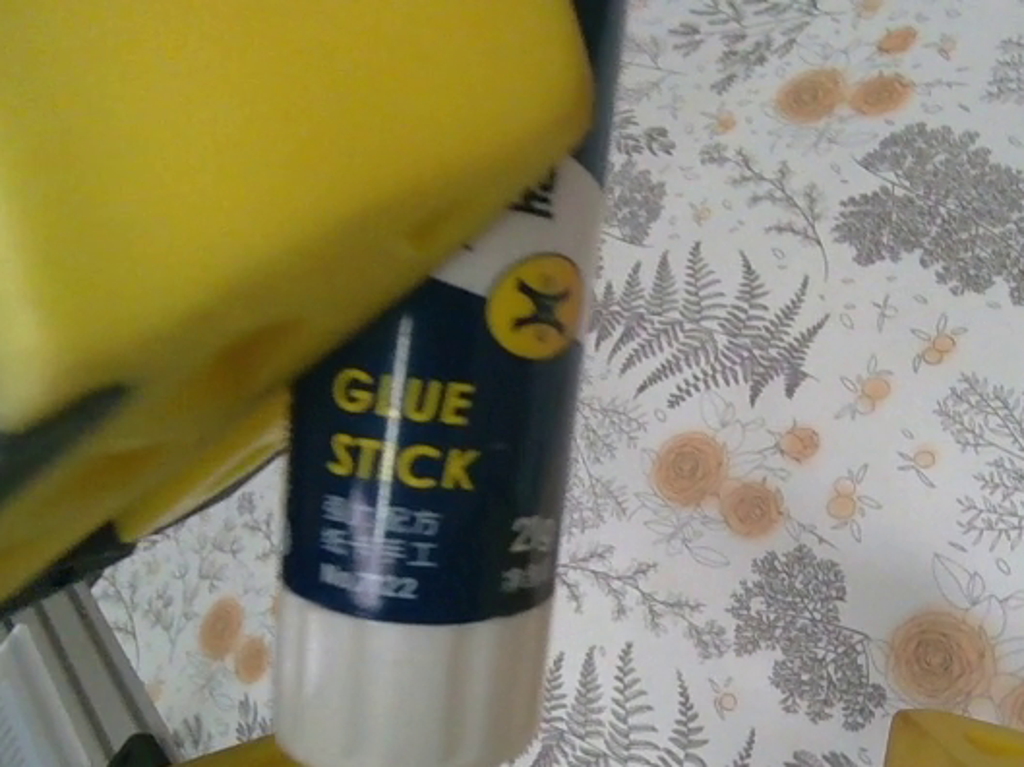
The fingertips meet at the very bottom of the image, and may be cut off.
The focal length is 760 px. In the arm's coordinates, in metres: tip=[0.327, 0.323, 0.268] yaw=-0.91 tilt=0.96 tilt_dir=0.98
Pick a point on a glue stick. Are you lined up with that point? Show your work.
Glue stick: at (432, 427)
Where the gripper would land if lowered vertically: (630, 752)
Offset right in the image ≈ 0.008 m (measured parallel to the ground, though from here the point appears left of the landing spot)
Offset up in the image ≈ 0.018 m
Image right, in the arm's axes = (cos(yaw), sin(yaw)) = (cos(-0.91), sin(-0.91)) = (0.614, -0.790)
Image up, in the arm's axes = (-sin(yaw), cos(yaw)) = (0.790, 0.614)
Move = offset right × image right + offset up × image up = 0.008 × (0.614, -0.790) + 0.018 × (0.790, 0.614) = (0.019, 0.005) m
Goal = tip + move = (0.327, 0.323) + (0.019, 0.005) = (0.346, 0.328) m
Distance to move = √(0.019² + 0.005²) = 0.01965 m
Lined up (within 0.02 m)? 0.01965 < 0.02, so yes
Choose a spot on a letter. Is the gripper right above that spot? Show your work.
Letter: at (351, 398)
Where the gripper would land if lowered vertically: (630, 752)
Offset right in the image ≈ 0.003 m
Offset up in the image ≈ 0.020 m
Image right, in the arm's axes = (cos(yaw), sin(yaw)) = (cos(-0.91), sin(-0.91)) = (0.614, -0.790)
Image up, in the arm's axes = (-sin(yaw), cos(yaw)) = (0.790, 0.614)
Move = offset right × image right + offset up × image up = 0.003 × (0.614, -0.790) + 0.020 × (0.790, 0.614) = (0.018, 0.010) m
Goal = tip + move = (0.327, 0.323) + (0.018, 0.010) = (0.345, 0.333) m
Distance to move = √(0.018² + 0.010²) = 0.021 m
Lined up (within 0.02 m)? 0.021 ≥ 0.02, so no
